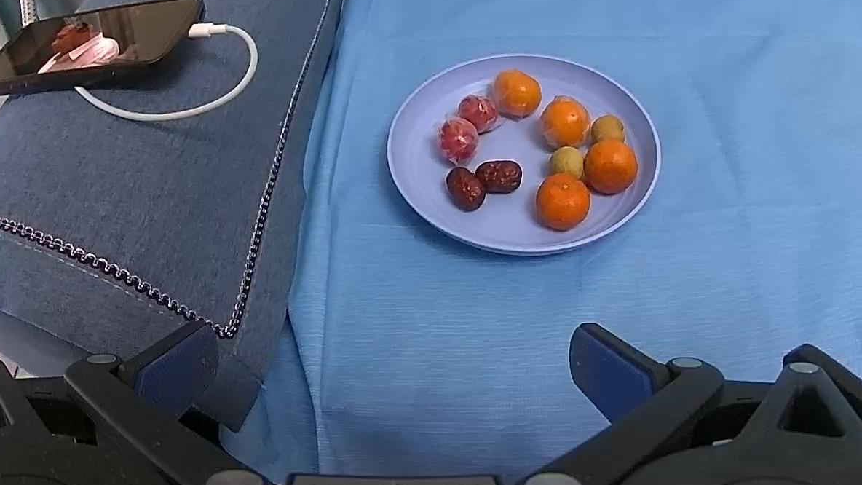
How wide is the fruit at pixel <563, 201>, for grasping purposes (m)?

Just about 0.037 m.

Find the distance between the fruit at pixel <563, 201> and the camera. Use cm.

I'd estimate 34.0 cm.

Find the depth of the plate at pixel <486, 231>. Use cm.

Depth: 36.2 cm.

